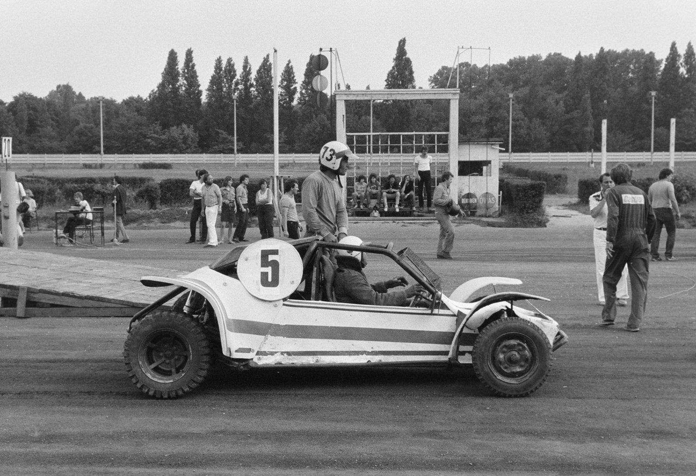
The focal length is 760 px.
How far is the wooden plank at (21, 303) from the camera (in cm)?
951.6
